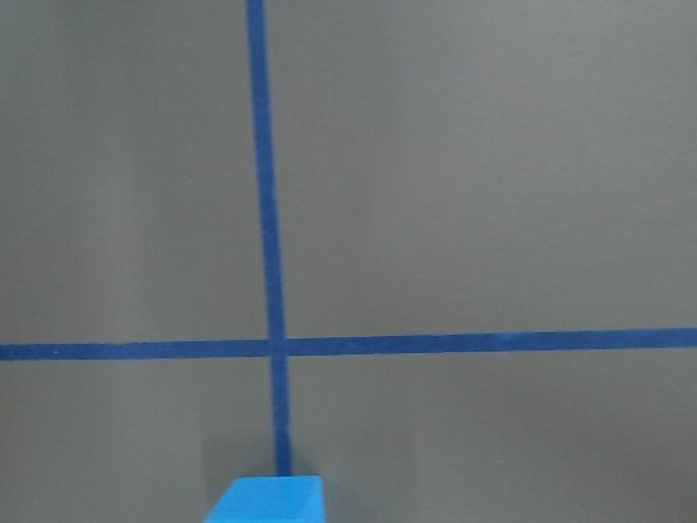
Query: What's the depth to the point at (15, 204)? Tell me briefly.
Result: Roughly 0.355 m from the viewpoint.
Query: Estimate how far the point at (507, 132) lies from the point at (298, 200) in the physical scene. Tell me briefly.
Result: Best guess: 0.116 m.
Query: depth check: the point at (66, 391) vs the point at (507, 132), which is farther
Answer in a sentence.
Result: The more distant is the point at (66, 391).
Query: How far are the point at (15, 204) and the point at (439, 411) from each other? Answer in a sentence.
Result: My estimate is 0.272 m.
